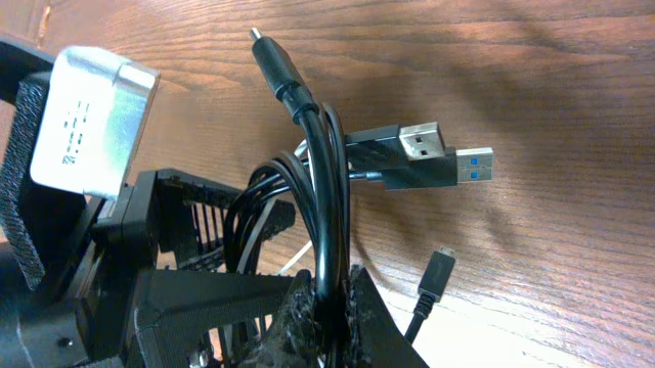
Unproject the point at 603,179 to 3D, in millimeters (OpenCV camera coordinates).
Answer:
(140, -2, 165)

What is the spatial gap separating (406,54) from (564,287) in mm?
172

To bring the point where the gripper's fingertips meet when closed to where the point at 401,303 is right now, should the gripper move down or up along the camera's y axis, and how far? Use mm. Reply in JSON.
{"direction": "down", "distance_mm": 42}

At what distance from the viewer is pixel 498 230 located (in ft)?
0.612

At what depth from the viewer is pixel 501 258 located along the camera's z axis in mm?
184

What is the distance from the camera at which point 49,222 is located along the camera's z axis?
108 mm

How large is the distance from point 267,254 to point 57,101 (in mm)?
204

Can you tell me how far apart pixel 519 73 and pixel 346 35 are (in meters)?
0.133

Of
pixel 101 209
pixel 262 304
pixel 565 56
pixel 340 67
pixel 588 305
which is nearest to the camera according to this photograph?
pixel 262 304

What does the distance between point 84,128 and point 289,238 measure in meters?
0.186

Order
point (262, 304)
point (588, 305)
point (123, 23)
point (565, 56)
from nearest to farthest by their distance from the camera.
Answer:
point (262, 304) < point (588, 305) < point (565, 56) < point (123, 23)

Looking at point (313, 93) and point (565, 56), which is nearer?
point (565, 56)

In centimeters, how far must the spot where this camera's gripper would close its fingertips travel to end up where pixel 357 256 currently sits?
13.9

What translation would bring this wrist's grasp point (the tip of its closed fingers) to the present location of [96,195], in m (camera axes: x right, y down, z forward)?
(-0.070, -0.031, 0.007)

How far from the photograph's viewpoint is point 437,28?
0.740ft

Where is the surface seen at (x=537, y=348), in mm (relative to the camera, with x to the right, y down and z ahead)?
(109, 85, 168)

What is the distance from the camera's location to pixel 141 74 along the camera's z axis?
0.096 m

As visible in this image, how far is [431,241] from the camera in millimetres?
206

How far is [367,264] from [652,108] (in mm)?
171

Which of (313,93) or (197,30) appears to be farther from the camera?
(197,30)

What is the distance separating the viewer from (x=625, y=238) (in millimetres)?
157

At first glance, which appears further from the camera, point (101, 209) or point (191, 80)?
point (191, 80)

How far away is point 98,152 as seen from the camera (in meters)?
0.097

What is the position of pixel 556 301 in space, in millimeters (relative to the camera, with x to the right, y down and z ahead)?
(118, 60, 167)

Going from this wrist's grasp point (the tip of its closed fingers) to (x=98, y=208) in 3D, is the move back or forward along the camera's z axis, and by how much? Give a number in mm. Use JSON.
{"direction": "forward", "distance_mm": 41}

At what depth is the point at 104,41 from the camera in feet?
1.730

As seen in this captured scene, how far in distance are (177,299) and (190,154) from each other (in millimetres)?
287
